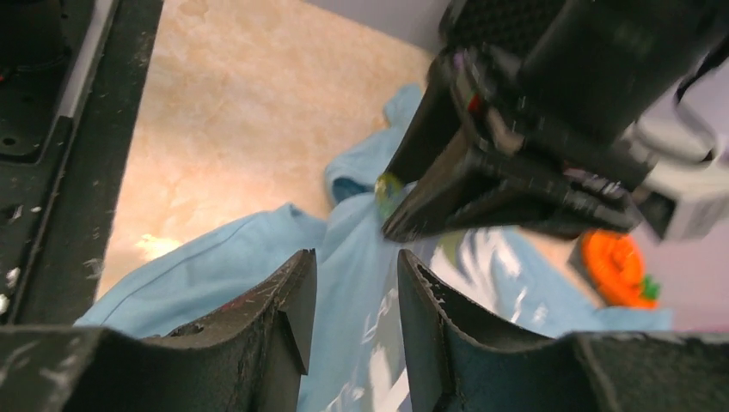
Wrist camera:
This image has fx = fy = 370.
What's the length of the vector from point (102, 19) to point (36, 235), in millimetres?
229
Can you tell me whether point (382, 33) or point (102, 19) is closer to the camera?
point (102, 19)
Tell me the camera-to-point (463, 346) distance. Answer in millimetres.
63
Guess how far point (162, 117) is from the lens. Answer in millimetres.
325
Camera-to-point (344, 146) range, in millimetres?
417
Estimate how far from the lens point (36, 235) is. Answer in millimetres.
237
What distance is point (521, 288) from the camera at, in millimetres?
421
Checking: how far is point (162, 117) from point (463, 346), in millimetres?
343
